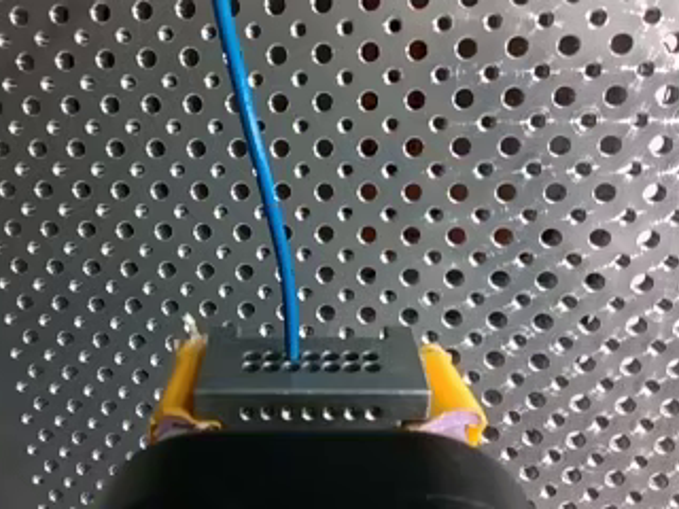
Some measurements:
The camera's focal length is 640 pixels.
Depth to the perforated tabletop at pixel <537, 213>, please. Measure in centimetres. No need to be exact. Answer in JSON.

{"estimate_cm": 29}

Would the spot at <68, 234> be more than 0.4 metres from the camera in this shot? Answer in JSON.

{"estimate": false}

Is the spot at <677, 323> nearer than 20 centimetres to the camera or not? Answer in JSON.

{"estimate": false}

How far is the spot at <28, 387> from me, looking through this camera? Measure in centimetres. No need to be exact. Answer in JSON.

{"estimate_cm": 34}

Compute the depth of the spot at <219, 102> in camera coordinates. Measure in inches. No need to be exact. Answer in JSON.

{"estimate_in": 11}

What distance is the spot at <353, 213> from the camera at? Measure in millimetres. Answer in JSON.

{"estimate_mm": 297}

